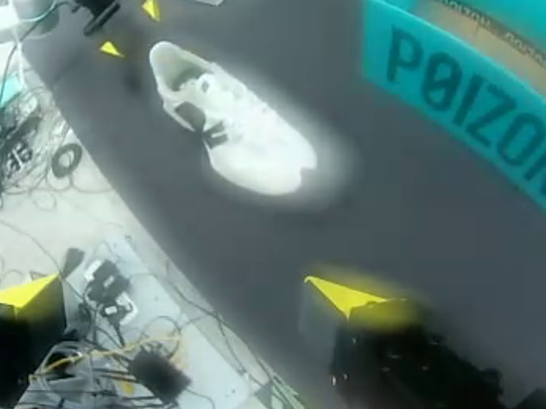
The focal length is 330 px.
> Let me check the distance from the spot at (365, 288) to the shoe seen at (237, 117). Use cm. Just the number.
26.7
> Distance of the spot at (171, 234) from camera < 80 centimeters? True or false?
true
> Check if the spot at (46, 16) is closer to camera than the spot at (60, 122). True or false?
true
